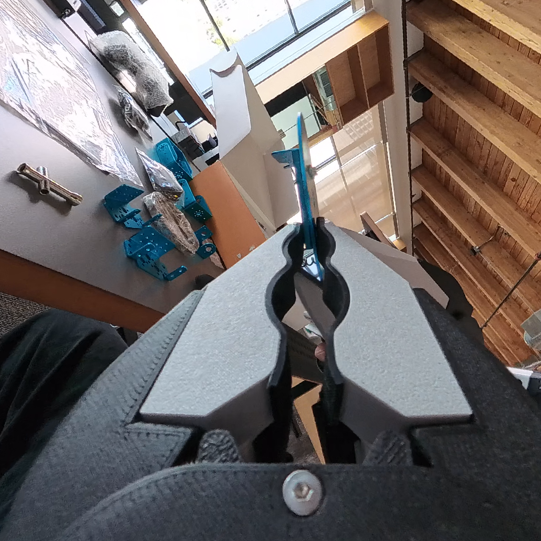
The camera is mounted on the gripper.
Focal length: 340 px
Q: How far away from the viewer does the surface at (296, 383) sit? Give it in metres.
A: It's 2.47 m away.
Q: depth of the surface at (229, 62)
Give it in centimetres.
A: It's 79 cm away.
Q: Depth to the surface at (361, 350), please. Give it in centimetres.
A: It's 8 cm away.
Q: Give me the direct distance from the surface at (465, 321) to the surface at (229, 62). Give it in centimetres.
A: 81 cm
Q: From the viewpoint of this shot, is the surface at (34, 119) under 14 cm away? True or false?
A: False
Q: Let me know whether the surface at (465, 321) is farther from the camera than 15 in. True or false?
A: False
